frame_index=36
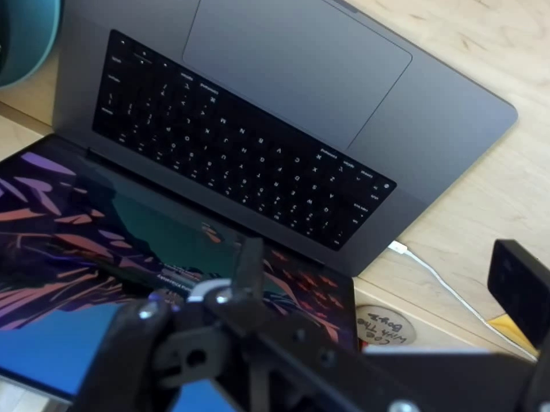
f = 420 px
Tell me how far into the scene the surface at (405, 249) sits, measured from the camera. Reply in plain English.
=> Close to 44.8 centimeters.
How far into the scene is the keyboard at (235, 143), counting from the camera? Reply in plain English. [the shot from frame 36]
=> Roughly 39.5 centimeters.
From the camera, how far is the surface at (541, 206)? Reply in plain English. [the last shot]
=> 38.3 centimeters or so.
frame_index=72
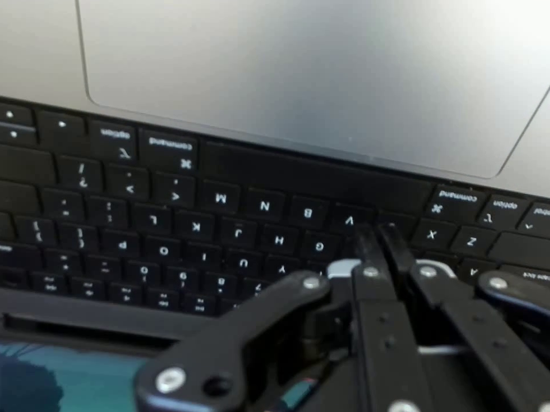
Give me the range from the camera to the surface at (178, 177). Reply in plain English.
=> 17.5 centimeters, roughly.
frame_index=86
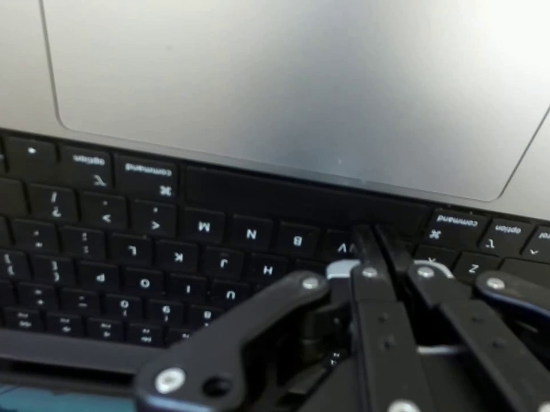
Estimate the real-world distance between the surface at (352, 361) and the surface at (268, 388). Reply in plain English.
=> Roughly 3.4 centimeters in a straight line.
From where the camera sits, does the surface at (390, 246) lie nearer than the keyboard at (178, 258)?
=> yes
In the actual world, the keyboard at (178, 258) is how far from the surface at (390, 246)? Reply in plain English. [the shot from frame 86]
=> Close to 8.7 centimeters.
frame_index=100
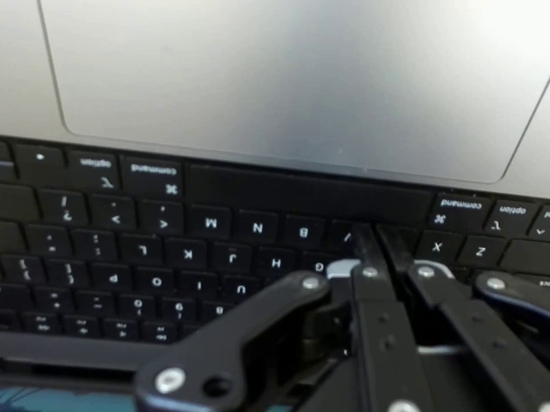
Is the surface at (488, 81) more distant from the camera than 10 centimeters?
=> yes
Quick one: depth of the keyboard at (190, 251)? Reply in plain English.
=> 18.1 centimeters.
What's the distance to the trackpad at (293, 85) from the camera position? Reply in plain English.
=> Its depth is about 13.9 centimeters.
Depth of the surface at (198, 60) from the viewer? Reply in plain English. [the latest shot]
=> I'd say 13.6 centimeters.
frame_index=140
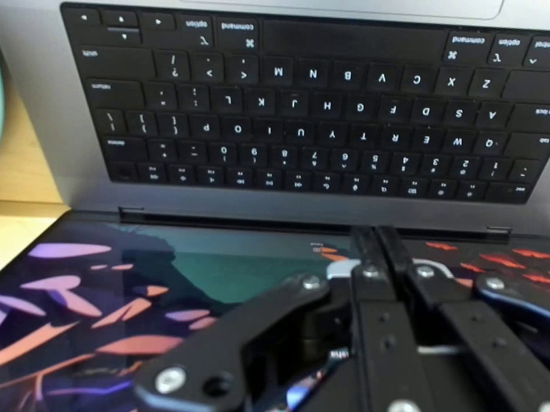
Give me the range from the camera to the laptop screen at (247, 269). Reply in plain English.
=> It's 25.1 centimeters away.
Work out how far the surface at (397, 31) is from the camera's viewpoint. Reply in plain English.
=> 21.3 centimeters from the camera.
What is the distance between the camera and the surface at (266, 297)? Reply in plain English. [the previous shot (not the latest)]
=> Estimated at 11.4 centimeters.
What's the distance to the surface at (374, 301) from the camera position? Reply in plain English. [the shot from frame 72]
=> Approximately 10.4 centimeters.
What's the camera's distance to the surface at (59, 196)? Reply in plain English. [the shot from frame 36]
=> Roughly 36.9 centimeters from the viewpoint.
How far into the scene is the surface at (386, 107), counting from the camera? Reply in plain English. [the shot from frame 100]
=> Estimated at 14.2 centimeters.
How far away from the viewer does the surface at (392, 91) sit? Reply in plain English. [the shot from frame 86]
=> 13.5 centimeters from the camera.
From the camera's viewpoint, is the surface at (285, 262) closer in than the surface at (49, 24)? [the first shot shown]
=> no
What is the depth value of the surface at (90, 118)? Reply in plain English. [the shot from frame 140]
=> The camera is 25.5 centimeters from the surface at (90, 118).
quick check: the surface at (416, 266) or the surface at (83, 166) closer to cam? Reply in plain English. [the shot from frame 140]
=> The surface at (416, 266).
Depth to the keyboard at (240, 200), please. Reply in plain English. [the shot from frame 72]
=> Looks like 18.2 centimeters.
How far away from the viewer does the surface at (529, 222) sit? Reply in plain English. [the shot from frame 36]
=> Its depth is about 39.9 centimeters.
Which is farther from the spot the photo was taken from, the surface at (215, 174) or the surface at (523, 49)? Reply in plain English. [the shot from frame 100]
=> The surface at (215, 174), I'd say.
